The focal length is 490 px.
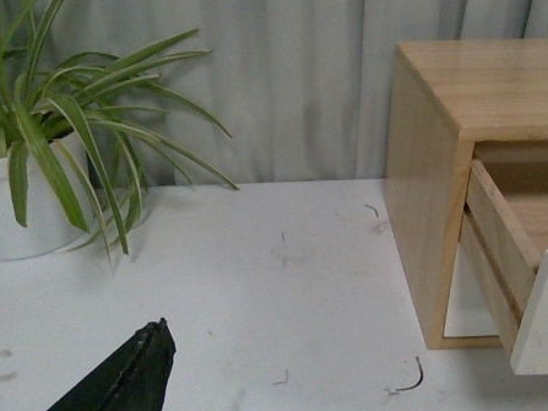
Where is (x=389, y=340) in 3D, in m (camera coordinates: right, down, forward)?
(0.104, 0.121, 0.431)

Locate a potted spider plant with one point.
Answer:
(4, 174)

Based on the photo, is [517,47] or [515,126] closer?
[515,126]

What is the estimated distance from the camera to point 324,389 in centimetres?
39.1

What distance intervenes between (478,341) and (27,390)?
1.239 ft

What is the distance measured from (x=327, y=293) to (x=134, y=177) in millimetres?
274

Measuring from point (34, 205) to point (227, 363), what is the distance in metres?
0.272

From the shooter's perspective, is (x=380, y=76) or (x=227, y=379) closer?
(x=227, y=379)

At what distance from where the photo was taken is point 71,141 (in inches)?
20.58

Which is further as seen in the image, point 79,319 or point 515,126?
point 79,319

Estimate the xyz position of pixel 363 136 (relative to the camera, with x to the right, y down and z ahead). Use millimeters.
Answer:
(120, -92, 648)

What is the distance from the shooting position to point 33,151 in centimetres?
47.3

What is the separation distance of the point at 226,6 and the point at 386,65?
0.662 ft

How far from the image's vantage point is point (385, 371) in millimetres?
402

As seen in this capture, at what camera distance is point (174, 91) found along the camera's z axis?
61.9 centimetres

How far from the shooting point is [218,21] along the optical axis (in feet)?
1.904

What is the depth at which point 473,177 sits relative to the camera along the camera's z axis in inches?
12.63

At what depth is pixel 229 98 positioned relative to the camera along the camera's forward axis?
2.070 ft
